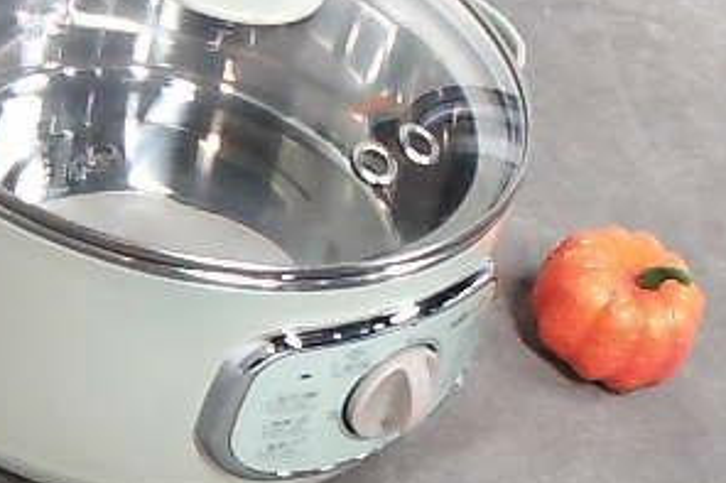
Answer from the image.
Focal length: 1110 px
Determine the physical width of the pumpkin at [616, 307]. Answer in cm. 8.2
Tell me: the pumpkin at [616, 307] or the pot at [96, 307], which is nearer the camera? pot
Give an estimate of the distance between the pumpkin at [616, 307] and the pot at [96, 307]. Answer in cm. 26.1
